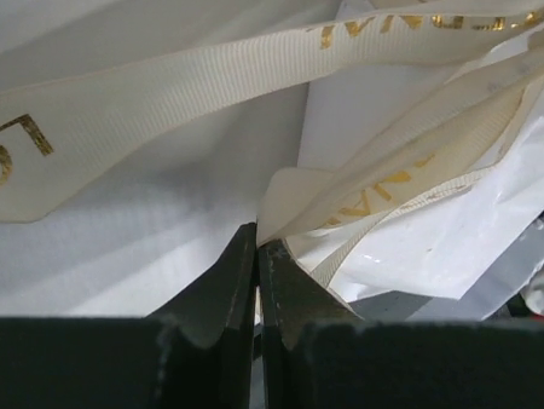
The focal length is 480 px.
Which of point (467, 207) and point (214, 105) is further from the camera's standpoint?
point (467, 207)

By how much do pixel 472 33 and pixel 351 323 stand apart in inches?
3.63

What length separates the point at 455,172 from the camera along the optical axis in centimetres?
12.2

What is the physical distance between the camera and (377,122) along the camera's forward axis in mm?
121

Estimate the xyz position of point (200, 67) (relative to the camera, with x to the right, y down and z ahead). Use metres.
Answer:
(-0.015, -0.029, 0.097)

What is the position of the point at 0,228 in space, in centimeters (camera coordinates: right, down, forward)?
(-6.1, 0.5, 10.5)

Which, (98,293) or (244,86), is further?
(98,293)

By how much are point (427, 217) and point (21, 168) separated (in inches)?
4.39

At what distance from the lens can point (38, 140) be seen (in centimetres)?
9.0

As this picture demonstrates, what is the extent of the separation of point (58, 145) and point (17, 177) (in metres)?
0.010

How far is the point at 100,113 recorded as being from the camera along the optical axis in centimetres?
9.3

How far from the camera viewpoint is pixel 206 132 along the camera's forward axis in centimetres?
12.3

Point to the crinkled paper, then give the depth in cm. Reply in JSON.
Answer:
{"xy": [451, 208], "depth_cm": 14.9}

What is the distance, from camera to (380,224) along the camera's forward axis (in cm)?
13.4

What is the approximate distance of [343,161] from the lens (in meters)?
0.128

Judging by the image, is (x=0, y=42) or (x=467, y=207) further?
(x=467, y=207)

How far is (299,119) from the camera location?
5.64 inches

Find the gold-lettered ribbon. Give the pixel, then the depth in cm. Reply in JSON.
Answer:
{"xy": [174, 98], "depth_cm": 9.9}
